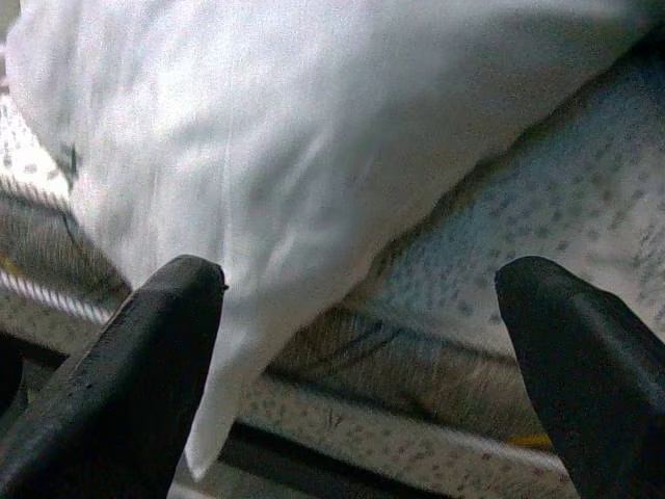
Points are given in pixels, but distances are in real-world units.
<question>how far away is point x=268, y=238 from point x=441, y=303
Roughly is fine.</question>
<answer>Approximately 0.12 m.</answer>
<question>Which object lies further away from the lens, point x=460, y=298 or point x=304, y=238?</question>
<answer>Point x=460, y=298.</answer>
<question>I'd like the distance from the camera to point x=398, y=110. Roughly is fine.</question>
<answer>Approximately 0.15 m.</answer>
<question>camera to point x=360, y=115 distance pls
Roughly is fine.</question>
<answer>Approximately 0.15 m.</answer>
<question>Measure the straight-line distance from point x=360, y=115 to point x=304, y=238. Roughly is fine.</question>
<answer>Approximately 0.05 m.</answer>
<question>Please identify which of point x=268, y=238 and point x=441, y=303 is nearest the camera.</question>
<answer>Point x=268, y=238.</answer>
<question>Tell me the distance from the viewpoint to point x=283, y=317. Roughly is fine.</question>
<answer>Approximately 0.16 m.</answer>
